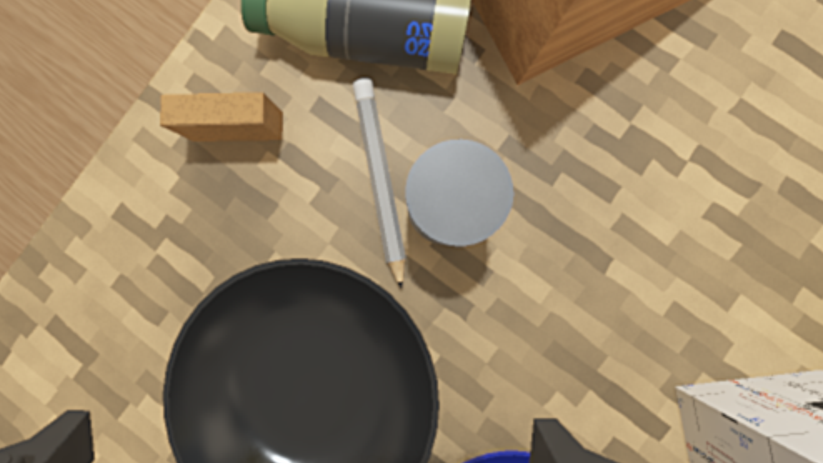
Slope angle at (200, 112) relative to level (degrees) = 0
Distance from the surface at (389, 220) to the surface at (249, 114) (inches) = 3.4
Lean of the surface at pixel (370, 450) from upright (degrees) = 56
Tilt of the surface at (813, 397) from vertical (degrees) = 0
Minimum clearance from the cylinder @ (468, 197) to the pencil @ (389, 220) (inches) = 0.2
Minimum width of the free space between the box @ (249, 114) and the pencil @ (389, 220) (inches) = 1.6
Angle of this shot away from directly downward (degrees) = 1
